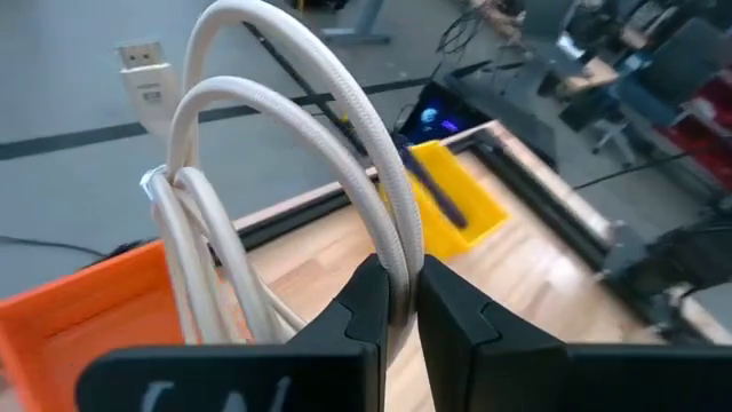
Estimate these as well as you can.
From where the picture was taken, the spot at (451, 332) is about 2.8 inches away.
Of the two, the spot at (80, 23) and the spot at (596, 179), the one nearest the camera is the spot at (80, 23).
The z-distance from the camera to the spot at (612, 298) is 23.6 inches.
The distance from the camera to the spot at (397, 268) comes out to 3.7 inches.
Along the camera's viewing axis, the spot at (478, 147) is 27.4 inches out.
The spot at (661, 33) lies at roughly 131.4 inches from the camera.
